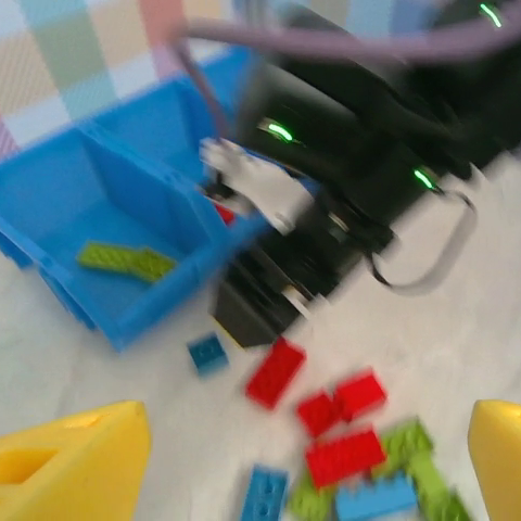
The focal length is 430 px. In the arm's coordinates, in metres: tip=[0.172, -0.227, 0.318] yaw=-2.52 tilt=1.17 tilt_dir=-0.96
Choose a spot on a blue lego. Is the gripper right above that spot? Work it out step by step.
Blue lego: at (264, 502)
Where the gripper would land: below the image
Offset right in the image ≈ -0.026 m
Offset up in the image ≈ 0.042 m
Image right, in the arm's axes = (cos(yaw), sin(yaw)) = (cos(-2.52), sin(-2.52)) = (-0.813, -0.582)
Image up, in the arm's axes = (-sin(yaw), cos(yaw)) = (0.582, -0.813)
Move = offset right × image right + offset up × image up = -0.026 × (-0.813, -0.582) + 0.042 × (0.582, -0.813) = (0.046, -0.019) m
Goal = tip + move = (0.172, -0.227) + (0.046, -0.019) = (0.218, -0.246) m
Distance to move = √(0.046² + (-0.019)²) = 0.050 m
Lined up (within 0.02 m)? 0.050 ≥ 0.02, so no
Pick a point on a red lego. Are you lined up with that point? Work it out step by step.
Red lego: at (266, 385)
Where the gripper would land: below the image
Offset right in the image ≈ -0.029 m
Offset up in the image ≈ 0.140 m
Image right, in the arm's axes = (cos(yaw), sin(yaw)) = (cos(-2.52), sin(-2.52)) = (-0.813, -0.582)
Image up, in the arm's axes = (-sin(yaw), cos(yaw)) = (0.582, -0.813)
Move = offset right × image right + offset up × image up = -0.029 × (-0.813, -0.582) + 0.140 × (0.582, -0.813) = (0.105, -0.097) m
Goal = tip + move = (0.172, -0.227) + (0.105, -0.097) = (0.277, -0.324) m
Distance to move = √(0.105² + (-0.097)²) = 0.143 m
Lined up (within 0.02 m)? 0.143 ≥ 0.02, so no
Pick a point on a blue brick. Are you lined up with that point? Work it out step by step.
Blue brick: at (206, 352)
Where the gripper would land: below the image
Offset right in the image ≈ -0.090 m
Offset up in the image ≈ 0.175 m
Image right, in the arm's axes = (cos(yaw), sin(yaw)) = (cos(-2.52), sin(-2.52)) = (-0.813, -0.582)
Image up, in the arm's axes = (-sin(yaw), cos(yaw)) = (0.582, -0.813)
Move = offset right × image right + offset up × image up = -0.090 × (-0.813, -0.582) + 0.175 × (0.582, -0.813) = (0.175, -0.090) m
Goal = tip + move = (0.172, -0.227) + (0.175, -0.090) = (0.347, -0.317) m
Distance to move = √(0.175² + (-0.090)²) = 0.197 m
Lined up (within 0.02 m)? 0.197 ≥ 0.02, so no
